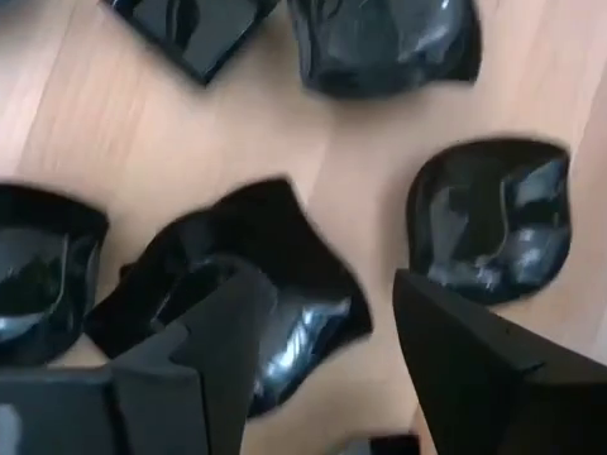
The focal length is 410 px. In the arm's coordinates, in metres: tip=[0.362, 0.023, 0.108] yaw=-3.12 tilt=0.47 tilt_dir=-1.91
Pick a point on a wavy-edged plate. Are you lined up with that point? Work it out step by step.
Wavy-edged plate: at (290, 263)
Spot straight below the gripper: (279, 283)
Error right in the image ≈ 0.004 m
Error up in the image ≈ 0.009 m
Image right, in the arm's axes = (cos(yaw), sin(yaw)) = (cos(-3.12), sin(-3.12)) = (-1.000, -0.022)
Image up, in the arm's axes = (-sin(yaw), cos(yaw)) = (0.022, -1.000)
Move = error right · image right + error up · image up = 0.004 · (-1.000, -0.022) + 0.009 · (0.022, -1.000) = (-0.004, -0.009) m
New position = tip + move = (0.362, 0.023) + (-0.004, -0.009) = (0.358, 0.014) m
Distance to move = √((-0.004)² + (-0.009)²) = 0.010 m
Lined up (within 0.02 m)? 0.010 < 0.02, so yes
